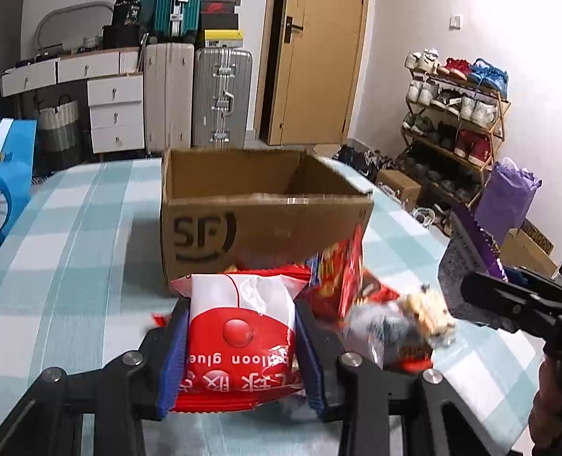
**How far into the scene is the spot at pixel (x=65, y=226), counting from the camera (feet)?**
1.5

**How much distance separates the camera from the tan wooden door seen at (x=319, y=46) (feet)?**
9.2

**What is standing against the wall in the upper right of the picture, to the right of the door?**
It is a rack filled with shoes.

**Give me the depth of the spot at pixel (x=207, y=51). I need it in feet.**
6.6

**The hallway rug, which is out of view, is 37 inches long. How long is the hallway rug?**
The hallway rug is 37 inches long.

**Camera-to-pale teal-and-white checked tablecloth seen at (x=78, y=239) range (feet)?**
1.4

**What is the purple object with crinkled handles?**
It is a bag.

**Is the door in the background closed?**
Yes, it is closed.

